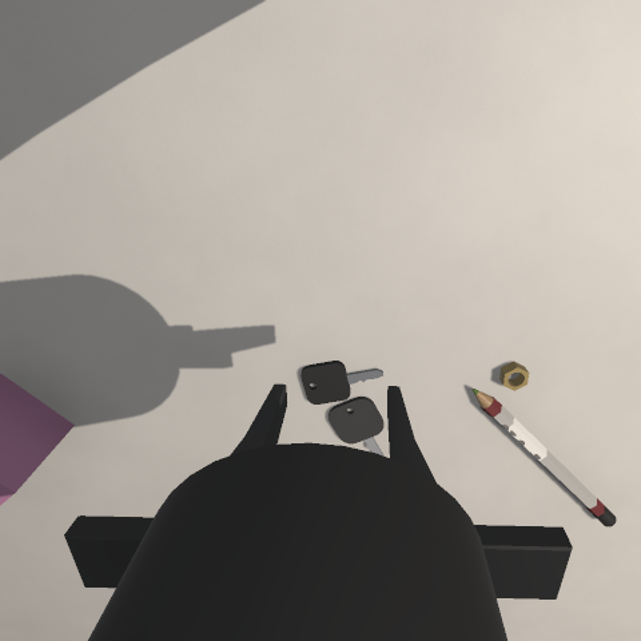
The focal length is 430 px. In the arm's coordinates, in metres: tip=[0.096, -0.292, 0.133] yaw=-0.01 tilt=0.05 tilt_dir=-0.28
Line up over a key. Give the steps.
Key: at (333, 381)
Spot straight below the gripper: (340, 316)
Gap right in the picture ≈ -0.005 m
Gap up in the picture ≈ -0.037 m
Picture right, in the arm's axes = (cos(yaw), sin(yaw)) = (cos(-0.01), sin(-0.01)) = (1.000, -0.010)
Picture up, in the arm's axes = (-sin(yaw), cos(yaw)) = (0.010, 1.000)
Move = gap right * picture right + gap up * picture up = -0.005 * (1.000, -0.010) + (-0.037) * (0.010, 1.000) = (-0.005, -0.037) m
Goal = tip + move = (0.096, -0.292) + (-0.005, -0.037) = (0.091, -0.329) m
Length of the move = sqrt((-0.005)^2 + (-0.037)^2) = 0.037 m
Already lined up (within 0.02 m)? 0.037 >= 0.02, so no
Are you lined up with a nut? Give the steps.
Nut: at (517, 381)
Spot straight below the gripper: (340, 316)
Gap right in the picture ≈ 0.095 m
Gap up in the picture ≈ -0.038 m
Picture right, in the arm's axes = (cos(yaw), sin(yaw)) = (cos(-0.01), sin(-0.01)) = (1.000, -0.010)
Picture up, in the arm's axes = (-sin(yaw), cos(yaw)) = (0.010, 1.000)
Move = gap right * picture right + gap up * picture up = 0.095 * (1.000, -0.010) + (-0.038) * (0.010, 1.000) = (0.095, -0.039) m
Goal = tip + move = (0.096, -0.292) + (0.095, -0.039) = (0.191, -0.331) m
Length of the move = sqrt(0.095^2 + (-0.039)^2) = 0.103 m
Lined up (within 0.02 m)? 0.103 >= 0.02, so no
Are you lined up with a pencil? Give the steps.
Pencil: at (544, 457)
Spot straight below the gripper: (340, 316)
Gap right in the picture ≈ 0.117 m
Gap up in the picture ≈ -0.086 m
Picture right, in the arm's axes = (cos(yaw), sin(yaw)) = (cos(-0.01), sin(-0.01)) = (1.000, -0.010)
Picture up, in the arm's axes = (-sin(yaw), cos(yaw)) = (0.010, 1.000)
Move = gap right * picture right + gap up * picture up = 0.117 * (1.000, -0.010) + (-0.086) * (0.010, 1.000) = (0.116, -0.087) m
Goal = tip + move = (0.096, -0.292) + (0.116, -0.087) = (0.212, -0.379) m
Length of the move = sqrt(0.116^2 + (-0.087)^2) = 0.145 m
Lined up (within 0.02 m)? 0.145 >= 0.02, so no
